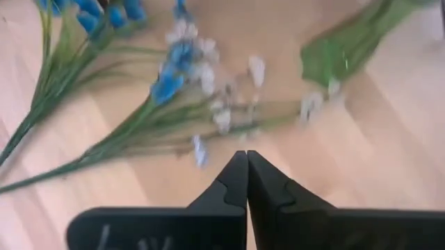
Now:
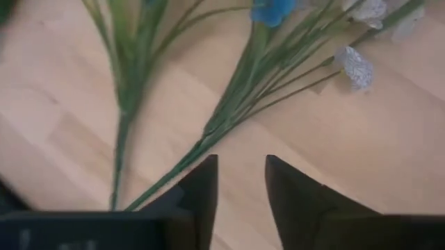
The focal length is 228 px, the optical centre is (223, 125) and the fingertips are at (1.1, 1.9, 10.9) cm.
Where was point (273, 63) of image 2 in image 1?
[150, 126]
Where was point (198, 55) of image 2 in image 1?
[109, 96]
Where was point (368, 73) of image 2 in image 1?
[205, 159]
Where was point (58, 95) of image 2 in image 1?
out of view
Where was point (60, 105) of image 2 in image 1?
out of view
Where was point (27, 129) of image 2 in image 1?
out of view
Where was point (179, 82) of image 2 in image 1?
[86, 109]
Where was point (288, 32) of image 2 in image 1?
[169, 110]
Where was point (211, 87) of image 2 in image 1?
[106, 121]
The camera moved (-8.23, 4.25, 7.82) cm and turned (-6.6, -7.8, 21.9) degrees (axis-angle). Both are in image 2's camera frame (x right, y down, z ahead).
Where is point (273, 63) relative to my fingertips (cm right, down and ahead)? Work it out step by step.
In image 1: (150, 126)
Lens distortion: small
With the camera's turn undone = (150, 126) rotated by (6.6, 7.8, -21.9) degrees = (183, 121)
Parallax in x = 183 - 273 = -90 px
Pixels from centre = 183 - 223 = -40 px
Depth = (focal length * move right - pixels from centre * move ahead) / parallax = (228 * (-8.23) - (-40) * 7.82) / (-90) = (-1876.44 - (-312.8)) / (-90) = -1563.64 / (-90) = 17.4 cm
Right of the camera = (x - centre x) * depth / focal length = (273 - 223) * 17.4 / 228 = 3.8 cm
Down from the camera = (y - centre y) * depth / focal length = (63 - 125) * 17.4 / 228 = -4.7 cm
Offset = (right, down, depth) - fingertips = (3.8, -4.7, 17.4) - (1.1, 1.9, 10.9) = (2.7, -6.6, 6.5) cm
Between the fingers? no
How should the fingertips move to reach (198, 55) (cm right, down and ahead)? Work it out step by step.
In image 1: (109, 96)
Lens distortion: small
With the camera's turn undone = (109, 96) rotated by (6.6, 7.8, -21.9) degrees = (137, 109)
Parallax in x = 137 - 198 = -61 px
Pixels from centre = 137 - 223 = -86 px
Depth = (focal length * move right - pixels from centre * move ahead) / parallax = (228 * (-8.23) - (-86) * 7.82) / (-61) = (-1876.44 - (-672.52)) / (-61) = -1203.92 / (-61) = 19.7 cm
Right of the camera = (x - centre x) * depth / focal length = (198 - 223) * 19.7 / 228 = -2.2 cm
Down from the camera = (y - centre y) * depth / focal length = (55 - 125) * 19.7 / 228 = -6.0 cm
Offset = (right, down, depth) - fingertips = (-2.2, -6.0, 19.7) - (1.1, 1.9, 10.9) = (-3.3, -7.9, 8.8) cm
Between the fingers? no
